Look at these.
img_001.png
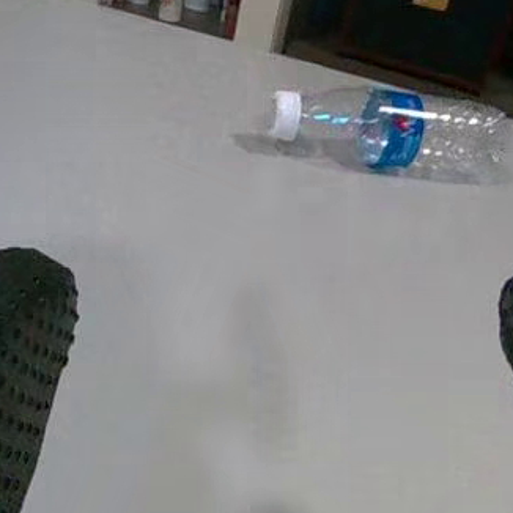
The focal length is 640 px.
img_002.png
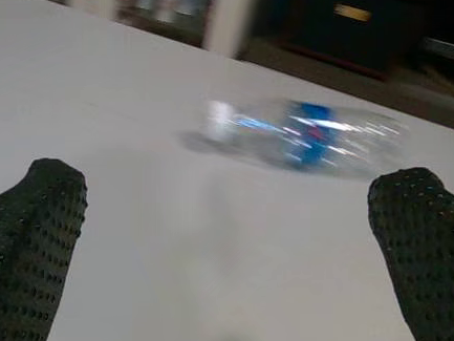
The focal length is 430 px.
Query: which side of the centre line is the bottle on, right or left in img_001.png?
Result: Right.
